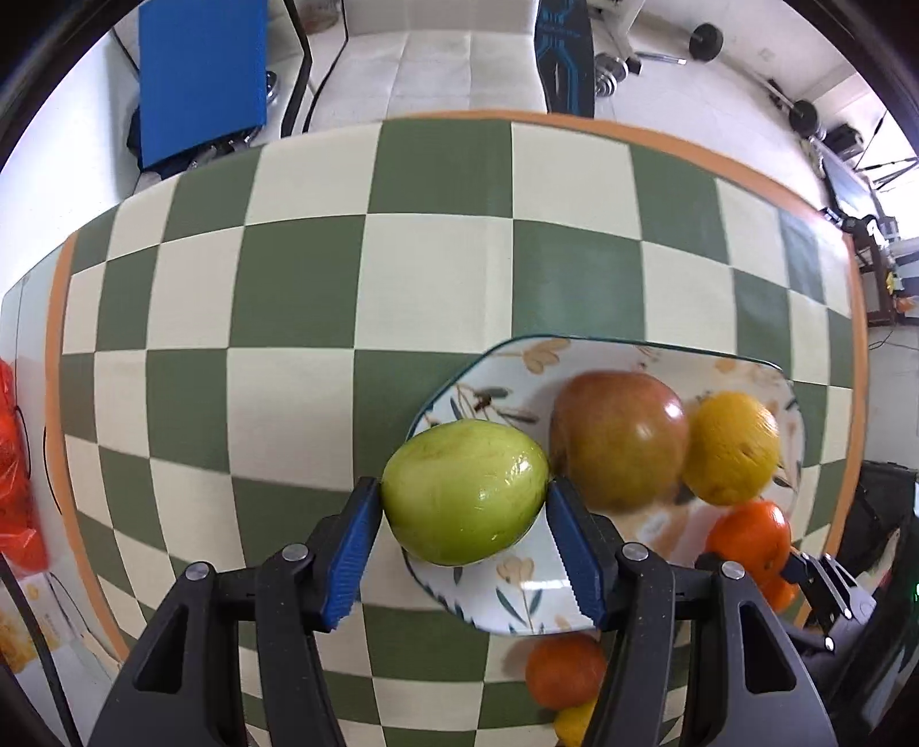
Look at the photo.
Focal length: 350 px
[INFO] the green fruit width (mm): 56
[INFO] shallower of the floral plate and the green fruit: green fruit
